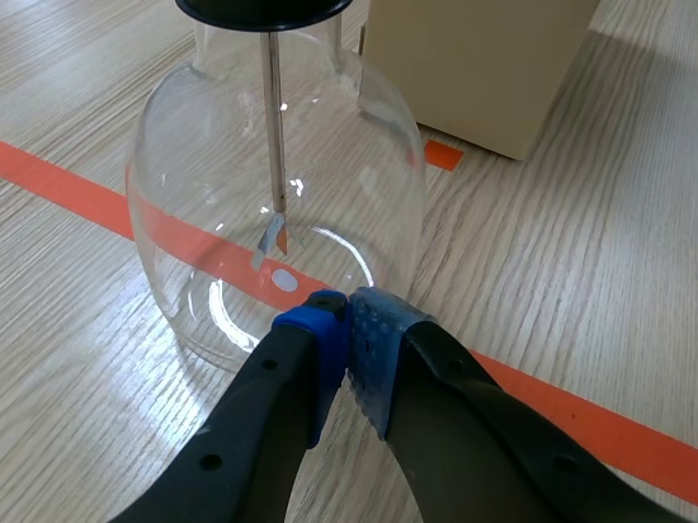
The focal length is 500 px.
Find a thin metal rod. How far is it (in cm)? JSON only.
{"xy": [269, 39], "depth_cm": 10.4}
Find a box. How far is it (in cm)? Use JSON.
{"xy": [477, 50], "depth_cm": 22.8}
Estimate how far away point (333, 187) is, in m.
0.131
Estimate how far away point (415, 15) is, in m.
0.232
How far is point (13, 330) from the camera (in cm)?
19.1
